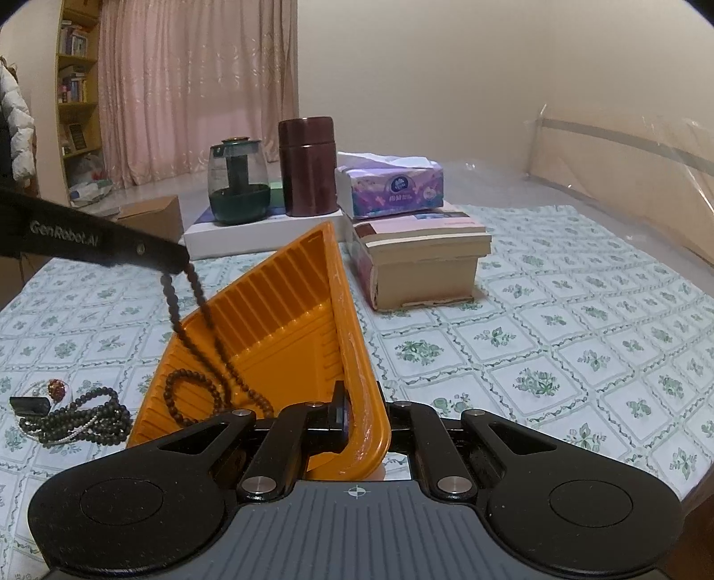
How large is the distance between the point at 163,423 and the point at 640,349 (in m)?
0.54

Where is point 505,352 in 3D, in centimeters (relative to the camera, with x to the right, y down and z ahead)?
(16.8, 5.0, 34.7)

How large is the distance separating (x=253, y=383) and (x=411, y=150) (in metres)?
1.39

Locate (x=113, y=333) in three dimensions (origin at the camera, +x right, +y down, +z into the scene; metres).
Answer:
(-0.341, 0.036, 0.377)

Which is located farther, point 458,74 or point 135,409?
point 458,74

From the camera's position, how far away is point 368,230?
0.40 meters

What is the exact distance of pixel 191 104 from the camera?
164.0 cm

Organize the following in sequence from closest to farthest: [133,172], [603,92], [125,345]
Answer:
[125,345], [603,92], [133,172]

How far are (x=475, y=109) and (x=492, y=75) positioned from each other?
22.4 cm

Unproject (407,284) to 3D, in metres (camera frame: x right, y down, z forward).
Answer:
(0.064, -0.030, 0.419)

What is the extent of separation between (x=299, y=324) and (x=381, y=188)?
207 millimetres

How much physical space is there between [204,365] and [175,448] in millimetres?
268

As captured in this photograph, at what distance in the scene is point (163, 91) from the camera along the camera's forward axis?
60.22 inches

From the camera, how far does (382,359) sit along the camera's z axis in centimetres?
34.7

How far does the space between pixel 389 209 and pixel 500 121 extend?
4.640 feet

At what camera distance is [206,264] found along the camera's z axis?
1.867 feet

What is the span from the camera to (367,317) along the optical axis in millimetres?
415

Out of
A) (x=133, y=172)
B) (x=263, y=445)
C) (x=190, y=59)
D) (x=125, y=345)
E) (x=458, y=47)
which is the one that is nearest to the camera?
(x=263, y=445)

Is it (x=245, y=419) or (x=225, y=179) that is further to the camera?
(x=225, y=179)

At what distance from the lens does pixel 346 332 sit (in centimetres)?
13.4

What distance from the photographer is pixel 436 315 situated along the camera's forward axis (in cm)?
41.5

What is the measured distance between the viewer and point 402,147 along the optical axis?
4.513 feet

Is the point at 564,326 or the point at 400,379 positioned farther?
the point at 564,326
